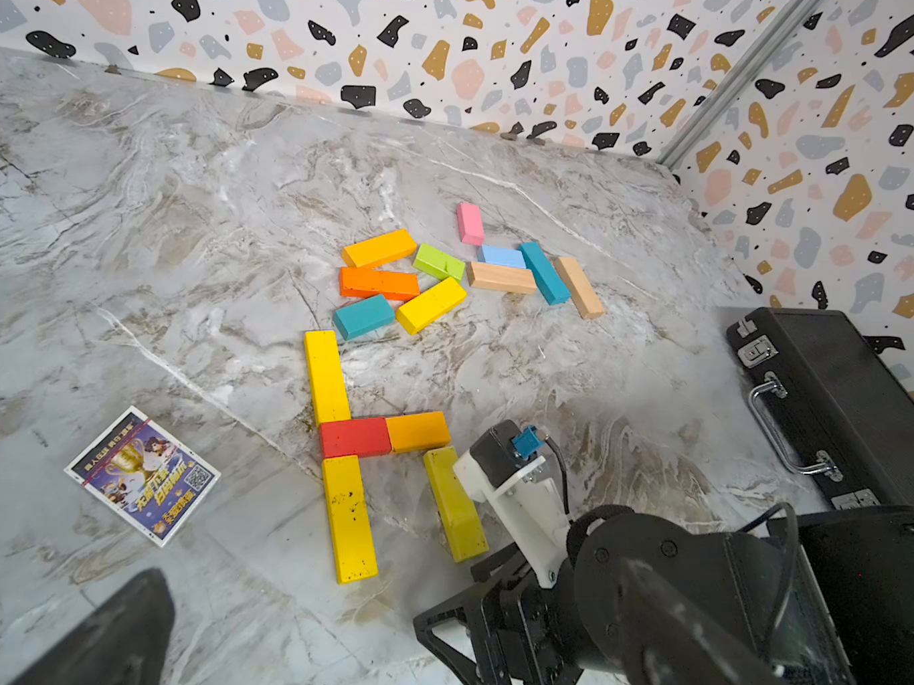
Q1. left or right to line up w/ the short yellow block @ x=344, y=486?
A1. From what I can see, left.

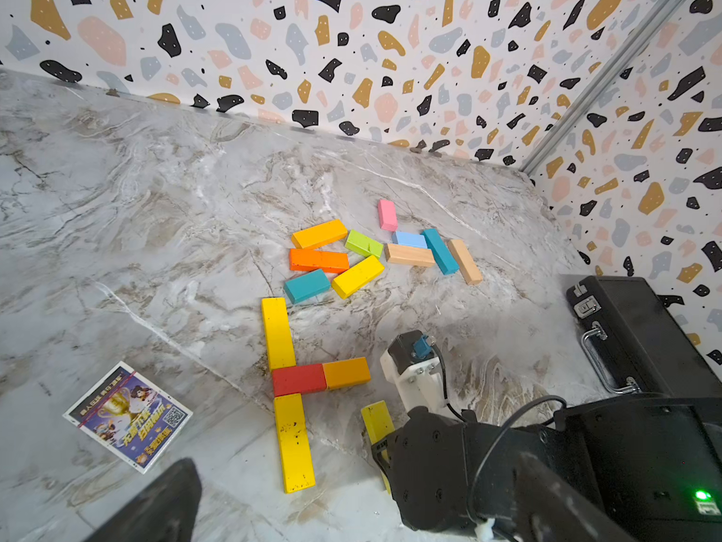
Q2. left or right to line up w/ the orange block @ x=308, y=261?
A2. From what I can see, left.

